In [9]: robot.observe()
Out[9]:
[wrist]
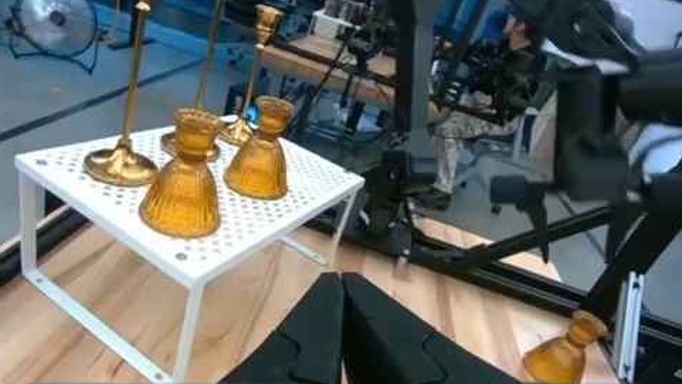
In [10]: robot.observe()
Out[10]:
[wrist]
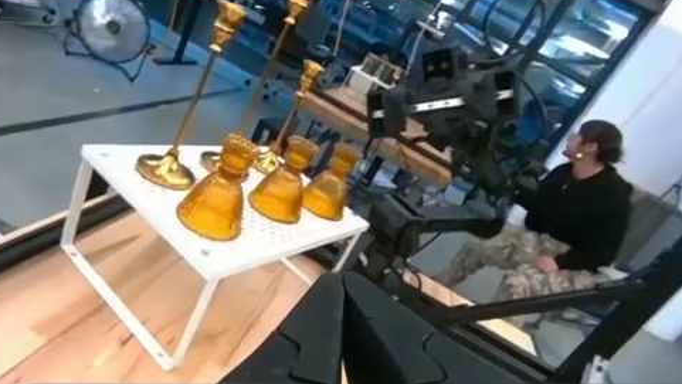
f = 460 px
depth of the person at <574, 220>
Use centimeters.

222

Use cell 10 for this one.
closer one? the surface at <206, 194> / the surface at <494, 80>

surface at <206, 194>

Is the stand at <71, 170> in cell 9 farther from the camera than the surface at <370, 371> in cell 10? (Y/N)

Y.

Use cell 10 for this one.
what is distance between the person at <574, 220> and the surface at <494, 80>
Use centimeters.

182

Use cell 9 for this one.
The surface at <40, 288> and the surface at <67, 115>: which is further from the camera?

surface at <67, 115>

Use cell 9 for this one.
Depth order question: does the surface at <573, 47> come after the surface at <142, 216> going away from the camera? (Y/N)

Y.

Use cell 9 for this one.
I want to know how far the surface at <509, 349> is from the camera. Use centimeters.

65

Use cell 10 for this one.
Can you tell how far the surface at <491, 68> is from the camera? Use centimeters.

65

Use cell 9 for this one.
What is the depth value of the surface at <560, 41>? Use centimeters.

51

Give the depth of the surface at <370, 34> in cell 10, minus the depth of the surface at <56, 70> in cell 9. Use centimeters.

98

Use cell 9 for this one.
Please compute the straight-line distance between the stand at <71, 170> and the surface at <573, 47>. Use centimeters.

52

